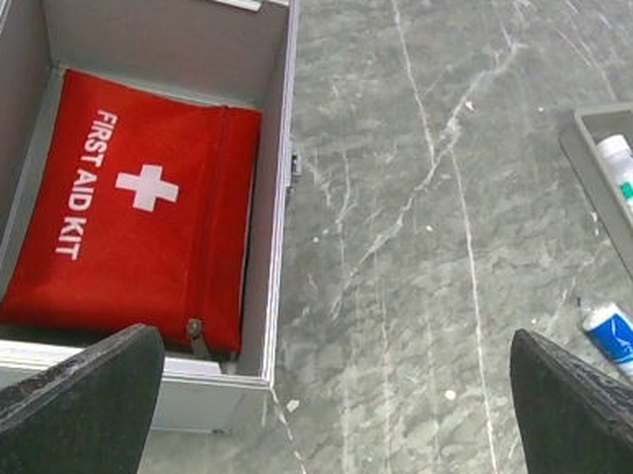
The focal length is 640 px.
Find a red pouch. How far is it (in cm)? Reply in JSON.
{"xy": [134, 239], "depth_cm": 37.5}
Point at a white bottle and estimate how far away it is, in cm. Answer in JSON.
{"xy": [632, 174], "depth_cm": 54.0}
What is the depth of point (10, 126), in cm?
37.4
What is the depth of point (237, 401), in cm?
30.7
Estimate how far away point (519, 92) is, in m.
0.600
